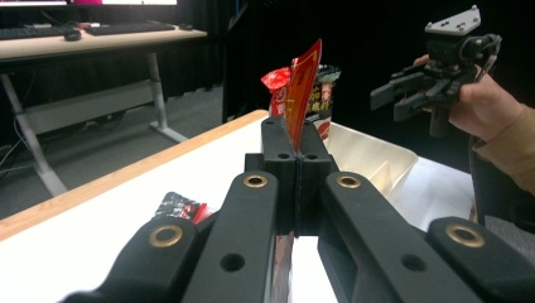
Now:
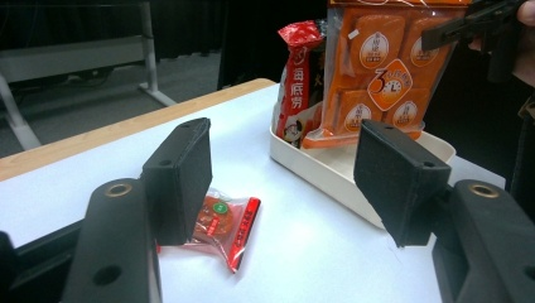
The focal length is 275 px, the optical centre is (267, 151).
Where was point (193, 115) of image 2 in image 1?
[202, 148]
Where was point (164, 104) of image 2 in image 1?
[175, 140]
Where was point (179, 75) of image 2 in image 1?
[186, 111]
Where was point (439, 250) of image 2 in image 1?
on the gripper
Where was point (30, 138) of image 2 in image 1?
[56, 182]
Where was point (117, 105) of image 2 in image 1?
[132, 145]
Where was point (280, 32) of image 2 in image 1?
[263, 79]
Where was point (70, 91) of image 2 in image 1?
[88, 136]
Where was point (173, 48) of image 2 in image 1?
[179, 87]
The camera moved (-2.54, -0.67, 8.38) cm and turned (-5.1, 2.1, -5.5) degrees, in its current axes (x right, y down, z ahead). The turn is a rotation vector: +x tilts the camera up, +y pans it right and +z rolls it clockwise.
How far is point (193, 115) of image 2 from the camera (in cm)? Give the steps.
Same point in image 1: (202, 148)
Lens distortion: small
Corrected for the turn = (202, 148) rotated by (5.1, -2.1, 5.5) degrees = (193, 117)
Parallax in y = 117 − 115 = 2 px, too small to triangulate
Estimated depth ≈ 51.8 cm
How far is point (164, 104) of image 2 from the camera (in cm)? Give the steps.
Same point in image 1: (175, 140)
Lens distortion: small
Corrected for the turn = (175, 140) rotated by (5.1, -2.1, 5.5) degrees = (165, 106)
Parallax in y = 106 − 104 = 2 px, too small to triangulate
Estimated depth ≈ 177.6 cm
